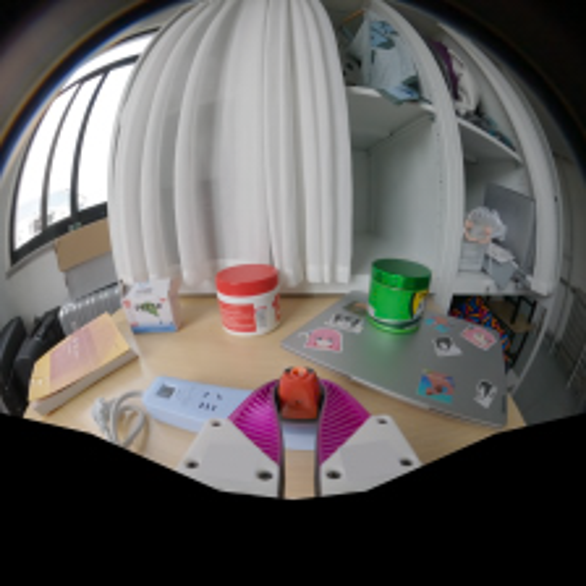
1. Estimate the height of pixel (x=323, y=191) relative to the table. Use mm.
201 millimeters
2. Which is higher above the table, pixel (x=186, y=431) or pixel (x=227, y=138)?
pixel (x=227, y=138)
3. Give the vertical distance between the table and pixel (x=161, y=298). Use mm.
61 millimeters
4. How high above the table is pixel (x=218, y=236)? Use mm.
128 millimeters
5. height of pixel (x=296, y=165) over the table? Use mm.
244 millimeters
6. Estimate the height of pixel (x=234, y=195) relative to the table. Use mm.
201 millimeters
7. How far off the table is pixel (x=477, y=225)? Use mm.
164 millimeters
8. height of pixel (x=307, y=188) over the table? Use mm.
205 millimeters
